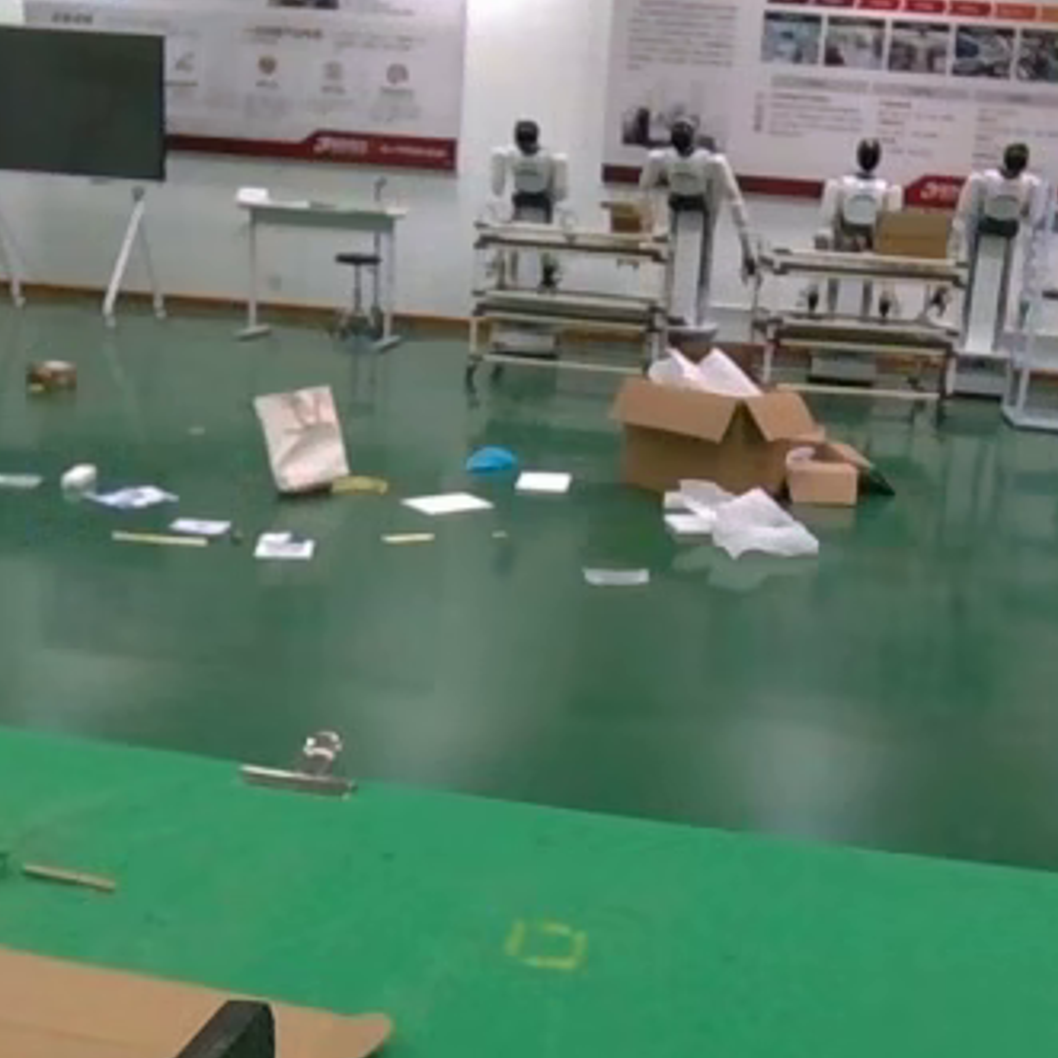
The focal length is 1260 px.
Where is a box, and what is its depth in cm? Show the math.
Pixel: (685, 433)
Edge pixels: (625, 432), (794, 447)
Size in the image = sqrt((794 - 625)^2 + (447 - 432)^2) = 170 px
Real size ≈ 58.4 cm
Depth = focal length * real size / size in the image = 1260 * 58.4 / 170 = 432.8 cm
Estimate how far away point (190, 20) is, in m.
6.659
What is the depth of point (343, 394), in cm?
539.5
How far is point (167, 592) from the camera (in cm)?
318.0
